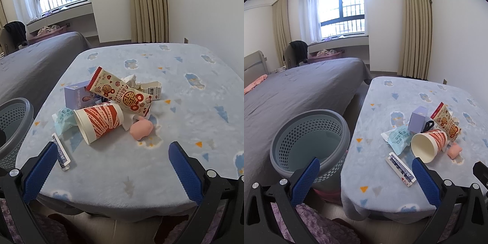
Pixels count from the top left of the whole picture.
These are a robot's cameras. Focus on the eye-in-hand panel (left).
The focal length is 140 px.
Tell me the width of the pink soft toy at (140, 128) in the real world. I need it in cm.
Just about 4 cm.
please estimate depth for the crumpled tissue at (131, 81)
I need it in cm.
Close to 27 cm.
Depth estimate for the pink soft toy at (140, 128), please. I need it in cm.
It's 25 cm away.
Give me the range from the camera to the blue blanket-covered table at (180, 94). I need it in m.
Roughly 0.33 m from the viewpoint.
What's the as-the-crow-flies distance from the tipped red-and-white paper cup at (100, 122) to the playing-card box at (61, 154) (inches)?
That's roughly 4 in.
